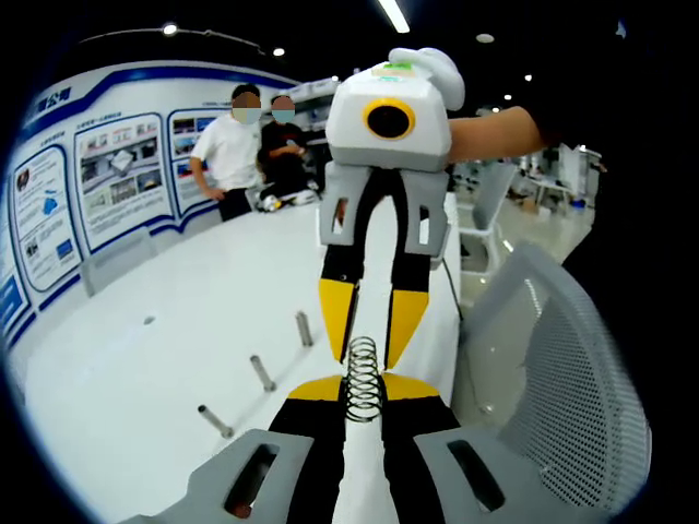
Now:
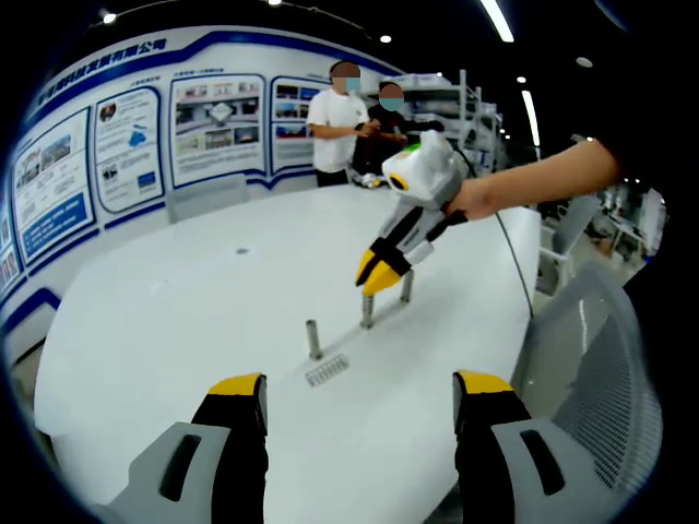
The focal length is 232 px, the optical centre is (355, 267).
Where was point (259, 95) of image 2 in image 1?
[157, 135]
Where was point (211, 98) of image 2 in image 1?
[111, 147]
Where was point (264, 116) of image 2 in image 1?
[164, 156]
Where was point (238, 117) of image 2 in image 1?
[139, 162]
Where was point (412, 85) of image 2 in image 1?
[307, 94]
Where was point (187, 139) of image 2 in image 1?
[94, 196]
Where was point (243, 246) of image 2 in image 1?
[149, 314]
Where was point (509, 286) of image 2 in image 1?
hidden
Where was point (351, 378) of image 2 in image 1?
hidden
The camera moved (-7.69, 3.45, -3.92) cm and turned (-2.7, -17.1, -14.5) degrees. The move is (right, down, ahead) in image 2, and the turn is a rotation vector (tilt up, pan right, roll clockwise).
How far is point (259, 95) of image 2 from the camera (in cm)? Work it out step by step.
In image 1: (157, 135)
Lens distortion: too large to triangulate
Depth by eye ≈ 166.7 cm
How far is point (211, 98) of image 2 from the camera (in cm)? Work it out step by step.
In image 1: (111, 147)
Lens distortion: too large to triangulate
Depth by eye ≈ 136.1 cm
